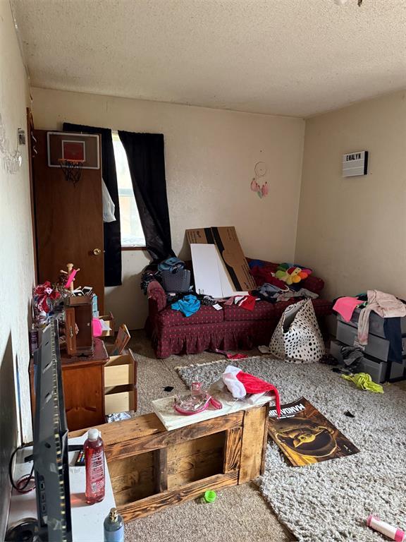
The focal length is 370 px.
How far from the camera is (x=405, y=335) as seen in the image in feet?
10.4

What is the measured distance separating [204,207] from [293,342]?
1.86 meters

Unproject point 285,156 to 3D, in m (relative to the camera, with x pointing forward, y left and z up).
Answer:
(4.59, -1.02, 1.41)

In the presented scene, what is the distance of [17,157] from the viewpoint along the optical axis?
73.6 inches

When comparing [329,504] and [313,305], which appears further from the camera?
[313,305]

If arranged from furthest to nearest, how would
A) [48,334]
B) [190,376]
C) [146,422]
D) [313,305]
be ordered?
[313,305] → [190,376] → [146,422] → [48,334]

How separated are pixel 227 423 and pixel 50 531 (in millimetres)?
1132

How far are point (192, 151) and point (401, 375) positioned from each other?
3.05m

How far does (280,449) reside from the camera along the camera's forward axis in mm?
2285

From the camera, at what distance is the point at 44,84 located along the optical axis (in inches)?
133

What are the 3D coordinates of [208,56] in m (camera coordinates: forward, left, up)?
(2.59, -0.04, 1.49)

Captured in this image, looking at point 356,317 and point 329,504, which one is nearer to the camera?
point 329,504

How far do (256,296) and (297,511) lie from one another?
7.71ft

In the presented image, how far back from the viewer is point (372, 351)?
323 centimetres

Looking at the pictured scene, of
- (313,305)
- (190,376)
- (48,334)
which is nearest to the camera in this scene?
(48,334)

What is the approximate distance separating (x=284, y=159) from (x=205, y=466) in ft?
12.1

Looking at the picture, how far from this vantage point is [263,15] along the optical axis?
199cm

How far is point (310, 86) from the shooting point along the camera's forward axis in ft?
10.6

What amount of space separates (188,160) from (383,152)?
1987mm

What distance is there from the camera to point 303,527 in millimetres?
1732

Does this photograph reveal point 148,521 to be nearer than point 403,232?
Yes

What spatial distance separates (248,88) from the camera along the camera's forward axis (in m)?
3.37

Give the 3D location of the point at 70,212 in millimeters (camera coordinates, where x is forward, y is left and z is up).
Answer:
(3492, 1235, 550)
